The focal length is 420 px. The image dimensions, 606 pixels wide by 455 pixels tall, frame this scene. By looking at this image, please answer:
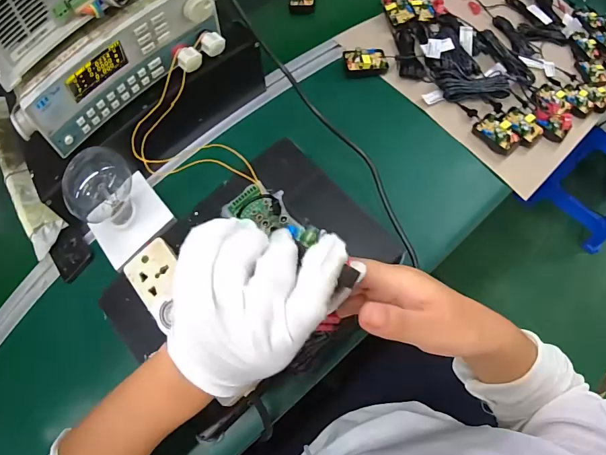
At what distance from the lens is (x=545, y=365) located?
30.9cm

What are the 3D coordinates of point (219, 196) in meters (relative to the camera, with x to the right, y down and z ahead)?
(-0.092, -0.035, 0.449)

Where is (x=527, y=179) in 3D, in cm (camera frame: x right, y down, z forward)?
(27.7, -6.6, 46.2)

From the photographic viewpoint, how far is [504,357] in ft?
0.935

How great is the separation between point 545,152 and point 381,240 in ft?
0.898

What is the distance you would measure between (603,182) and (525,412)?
1749 millimetres

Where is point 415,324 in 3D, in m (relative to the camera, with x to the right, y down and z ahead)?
(0.065, 0.057, 0.232)

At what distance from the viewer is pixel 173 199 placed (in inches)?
18.41

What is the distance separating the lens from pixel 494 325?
270mm

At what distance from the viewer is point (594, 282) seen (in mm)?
1139

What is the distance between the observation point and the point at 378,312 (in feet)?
0.713

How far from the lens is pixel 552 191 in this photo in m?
1.138

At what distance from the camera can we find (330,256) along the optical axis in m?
0.207

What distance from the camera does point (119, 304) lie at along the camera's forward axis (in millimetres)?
409

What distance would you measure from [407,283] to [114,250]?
0.328m
